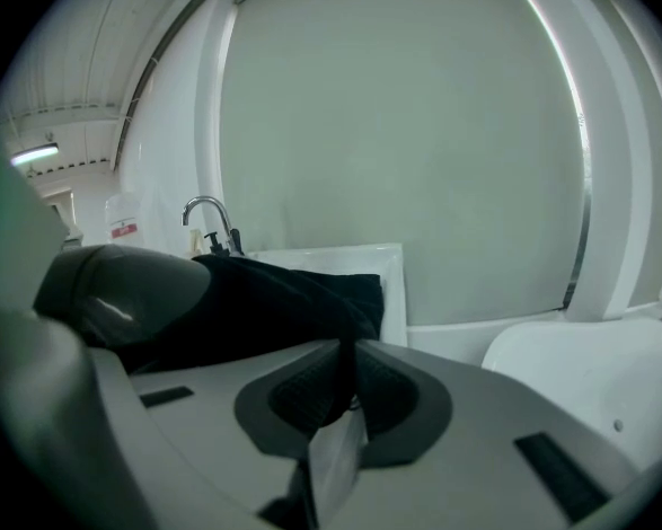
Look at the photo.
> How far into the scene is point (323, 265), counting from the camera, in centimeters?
about 47.3 centimeters
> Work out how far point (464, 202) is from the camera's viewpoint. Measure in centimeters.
about 40.6 centimeters
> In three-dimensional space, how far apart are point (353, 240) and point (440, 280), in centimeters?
about 32.8 centimeters
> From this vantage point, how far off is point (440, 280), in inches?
about 19.9 inches
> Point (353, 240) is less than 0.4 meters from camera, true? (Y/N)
N
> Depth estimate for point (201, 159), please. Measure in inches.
about 22.9 inches
